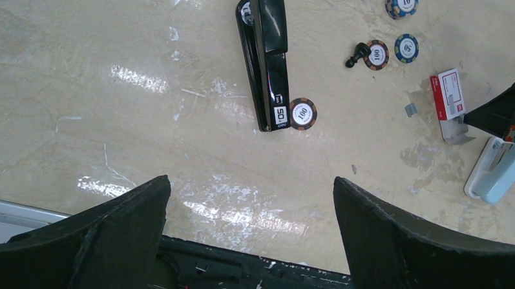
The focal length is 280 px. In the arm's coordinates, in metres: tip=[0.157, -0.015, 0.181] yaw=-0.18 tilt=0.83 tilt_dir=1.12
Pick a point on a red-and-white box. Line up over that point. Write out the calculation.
Red-and-white box: at (448, 95)
Where the gripper would land: (214, 150)
Offset right in the picture: about 0.327 m
Offset up in the picture: about 0.073 m
Picture right, in the arm's axes = (cos(yaw), sin(yaw)) = (cos(-0.18), sin(-0.18)) = (0.984, -0.179)
Picture up, in the arm's axes = (-sin(yaw), cos(yaw)) = (0.179, 0.984)
Move = offset right * picture right + offset up * picture up = 0.327 * (0.984, -0.179) + 0.073 * (0.179, 0.984) = (0.335, 0.013) m
New position = tip + move = (0.157, -0.015) + (0.335, 0.013) = (0.492, -0.002) m
Length of the move = sqrt(0.335^2 + 0.013^2) = 0.335 m
Lined up before moving (within 0.02 m)? 0.335 >= 0.02, so no
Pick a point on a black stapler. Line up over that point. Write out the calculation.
Black stapler: at (261, 8)
Where the gripper would land: (214, 150)
Offset right in the picture: about 0.034 m
Offset up in the picture: about 0.136 m
Picture right, in the arm's axes = (cos(yaw), sin(yaw)) = (cos(-0.18), sin(-0.18)) = (0.984, -0.179)
Picture up, in the arm's axes = (-sin(yaw), cos(yaw)) = (0.179, 0.984)
Move = offset right * picture right + offset up * picture up = 0.034 * (0.984, -0.179) + 0.136 * (0.179, 0.984) = (0.058, 0.128) m
New position = tip + move = (0.157, -0.015) + (0.058, 0.128) = (0.215, 0.113) m
Length of the move = sqrt(0.058^2 + 0.128^2) = 0.141 m
Lined up before moving (within 0.02 m)? 0.141 >= 0.02, so no
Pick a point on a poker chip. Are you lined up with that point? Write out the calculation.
Poker chip: at (303, 109)
Where the gripper would land: (214, 150)
Offset right in the picture: about 0.108 m
Offset up in the picture: about 0.048 m
Picture right, in the arm's axes = (cos(yaw), sin(yaw)) = (cos(-0.18), sin(-0.18)) = (0.984, -0.179)
Picture up, in the arm's axes = (-sin(yaw), cos(yaw)) = (0.179, 0.984)
Move = offset right * picture right + offset up * picture up = 0.108 * (0.984, -0.179) + 0.048 * (0.179, 0.984) = (0.115, 0.028) m
New position = tip + move = (0.157, -0.015) + (0.115, 0.028) = (0.272, 0.013) m
Length of the move = sqrt(0.115^2 + 0.028^2) = 0.118 m
Lined up (within 0.02 m)? 0.118 >= 0.02, so no
